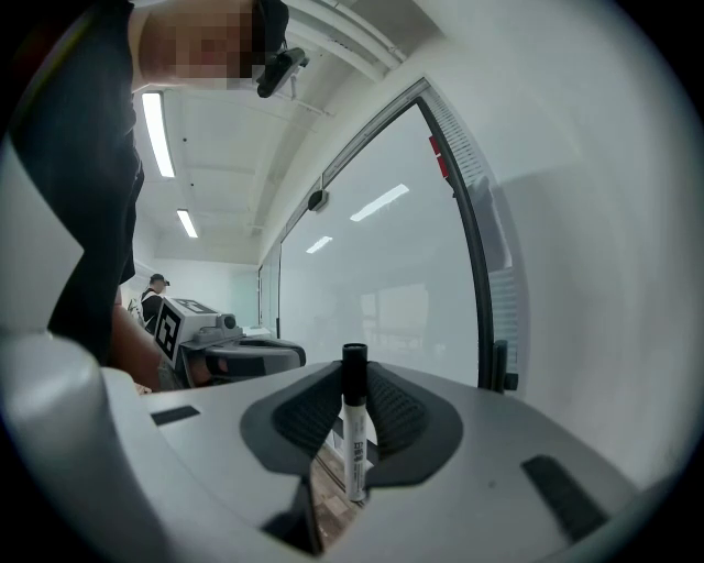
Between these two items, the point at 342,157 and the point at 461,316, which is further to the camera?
the point at 342,157

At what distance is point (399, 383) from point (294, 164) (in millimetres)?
2909

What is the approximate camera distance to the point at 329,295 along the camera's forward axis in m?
0.56

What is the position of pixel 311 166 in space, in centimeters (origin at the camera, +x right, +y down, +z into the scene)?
(-44.5, -121.5, 154.0)

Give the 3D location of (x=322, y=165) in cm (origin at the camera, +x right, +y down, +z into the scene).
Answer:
(-27.9, -104.5, 131.9)

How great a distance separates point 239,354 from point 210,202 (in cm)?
423.9

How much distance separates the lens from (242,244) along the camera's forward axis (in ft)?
14.07

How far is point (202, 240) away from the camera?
3627 millimetres

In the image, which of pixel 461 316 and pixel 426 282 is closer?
pixel 461 316

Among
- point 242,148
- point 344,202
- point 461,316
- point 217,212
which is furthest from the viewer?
point 217,212

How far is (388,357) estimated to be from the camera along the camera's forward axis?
0.34m

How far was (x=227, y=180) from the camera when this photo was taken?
2301 millimetres

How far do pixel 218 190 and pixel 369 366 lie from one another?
12.965 ft

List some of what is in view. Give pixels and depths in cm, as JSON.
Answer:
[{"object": "black-framed board", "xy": [385, 264], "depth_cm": 37.0}, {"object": "whiteboard marker", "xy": [353, 430], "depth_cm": 10.4}]

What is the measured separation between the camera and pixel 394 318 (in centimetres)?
34.1

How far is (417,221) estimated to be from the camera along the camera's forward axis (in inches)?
12.01

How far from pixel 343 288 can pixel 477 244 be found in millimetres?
368

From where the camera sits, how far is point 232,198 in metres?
2.78
